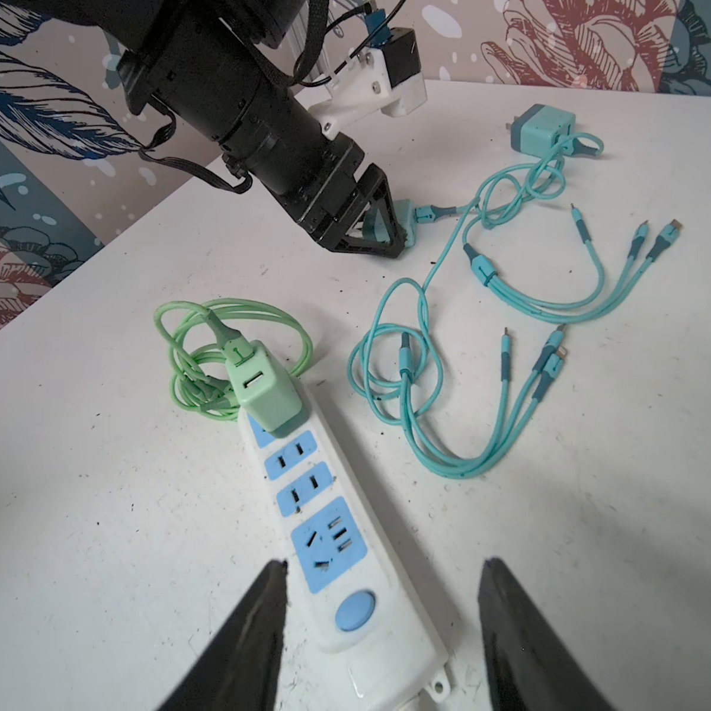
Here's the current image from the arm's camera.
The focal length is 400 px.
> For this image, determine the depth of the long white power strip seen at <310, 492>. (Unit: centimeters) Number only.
22.7
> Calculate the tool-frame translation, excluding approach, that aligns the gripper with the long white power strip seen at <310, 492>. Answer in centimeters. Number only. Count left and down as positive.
4.0, 8.3
